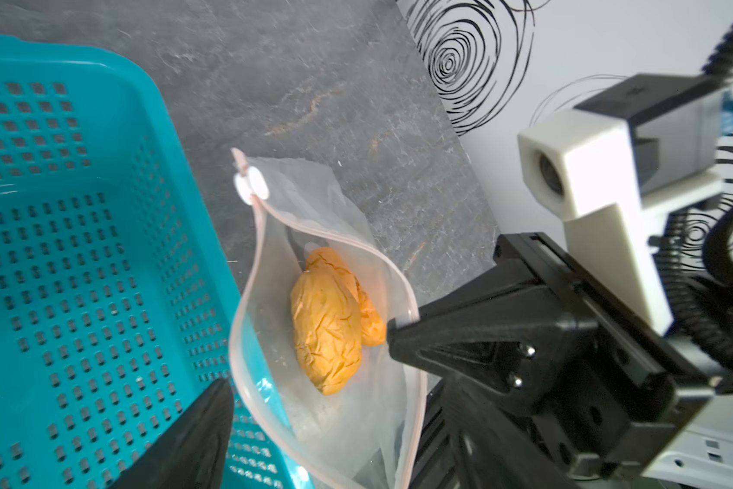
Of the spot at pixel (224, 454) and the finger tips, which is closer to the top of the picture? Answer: The finger tips are closer to the top edge than the spot at pixel (224, 454).
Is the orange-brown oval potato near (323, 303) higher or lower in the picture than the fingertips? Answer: The orange-brown oval potato near (323, 303) is higher in the picture.
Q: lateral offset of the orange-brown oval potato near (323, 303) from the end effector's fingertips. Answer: Roughly 0.010 m to the left.
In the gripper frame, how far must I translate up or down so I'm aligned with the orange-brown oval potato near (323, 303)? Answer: Move the gripper 0.058 m down.
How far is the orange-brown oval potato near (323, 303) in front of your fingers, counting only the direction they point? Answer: It's 0.111 m.
